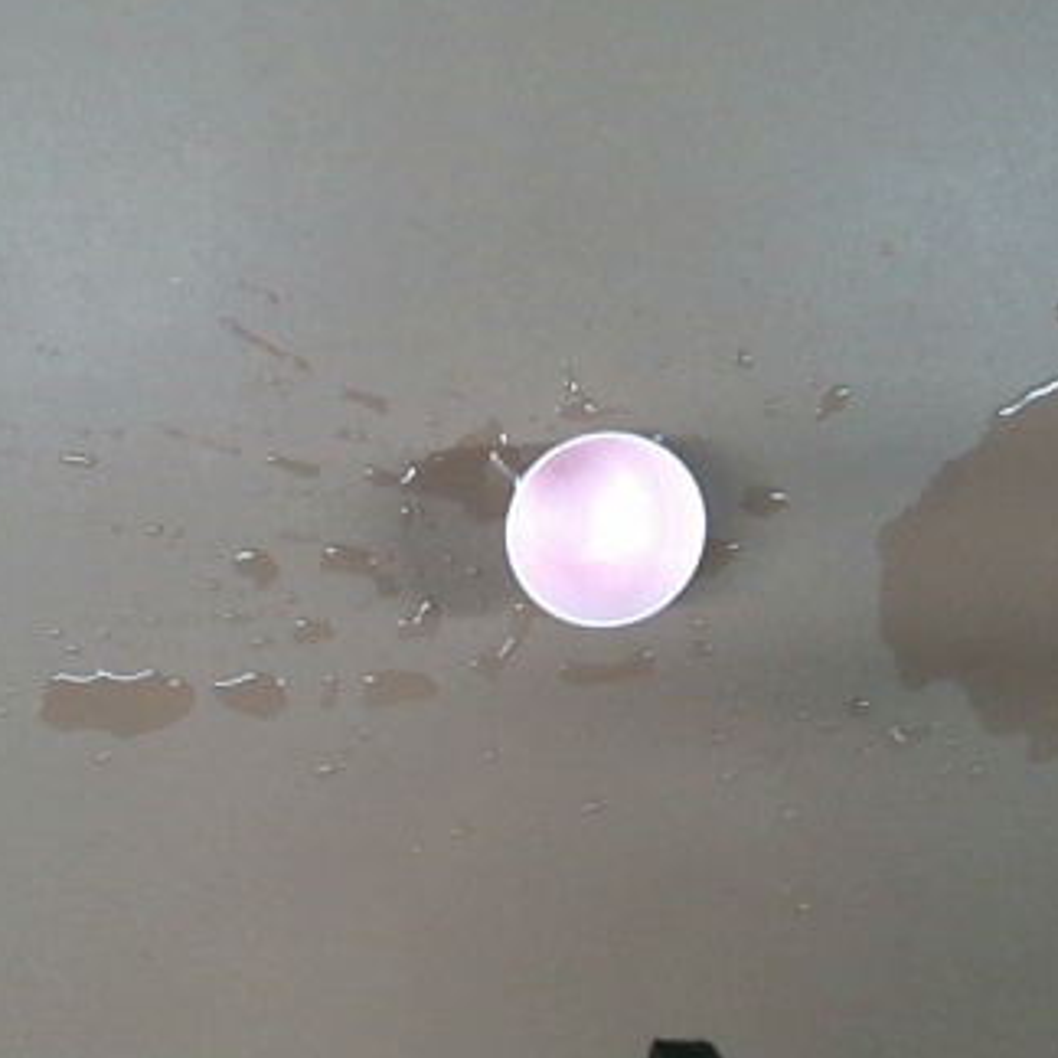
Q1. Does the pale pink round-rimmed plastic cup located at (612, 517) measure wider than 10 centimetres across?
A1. No

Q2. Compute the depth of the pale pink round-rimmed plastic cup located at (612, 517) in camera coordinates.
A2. That's 52.8 centimetres.

